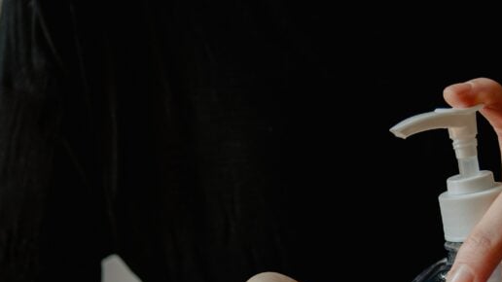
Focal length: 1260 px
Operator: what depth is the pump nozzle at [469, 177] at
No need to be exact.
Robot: About 56 centimeters
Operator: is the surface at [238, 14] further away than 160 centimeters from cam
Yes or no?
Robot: No
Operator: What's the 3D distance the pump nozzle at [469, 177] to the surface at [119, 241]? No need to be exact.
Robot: About 30 centimeters
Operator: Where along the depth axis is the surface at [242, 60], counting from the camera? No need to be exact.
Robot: About 75 centimeters
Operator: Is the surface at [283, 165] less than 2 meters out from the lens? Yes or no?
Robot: Yes
